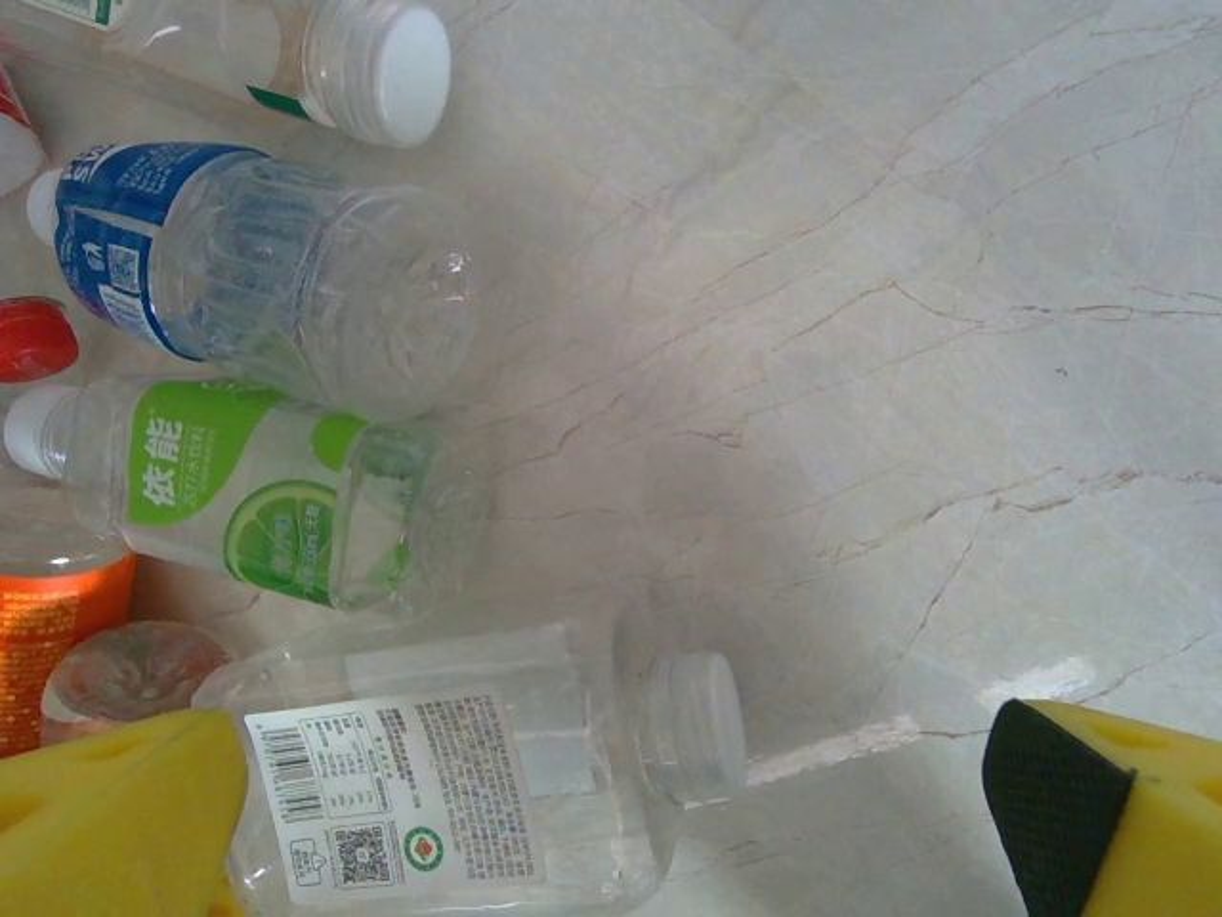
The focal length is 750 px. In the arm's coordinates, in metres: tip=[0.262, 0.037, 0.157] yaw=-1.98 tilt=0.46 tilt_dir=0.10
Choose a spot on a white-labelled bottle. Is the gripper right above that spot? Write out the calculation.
White-labelled bottle: at (358, 67)
Spot straight below the gripper: (720, 543)
Offset right in the image ~ -0.094 m
Offset up in the image ~ 0.136 m
Image right, in the arm's axes = (cos(yaw), sin(yaw)) = (cos(-1.98), sin(-1.98)) = (-0.398, -0.917)
Image up, in the arm's axes = (-sin(yaw), cos(yaw)) = (0.917, -0.398)
Move = offset right * image right + offset up * image up = -0.094 * (-0.398, -0.917) + 0.136 * (0.917, -0.398) = (0.162, 0.032) m
Goal = tip + move = (0.262, 0.037) + (0.162, 0.032) = (0.424, 0.069) m
Length of the move = sqrt(0.162**2 + 0.032**2) = 0.165 m
Lined up (within 0.02 m)? 0.165 >= 0.02, so no
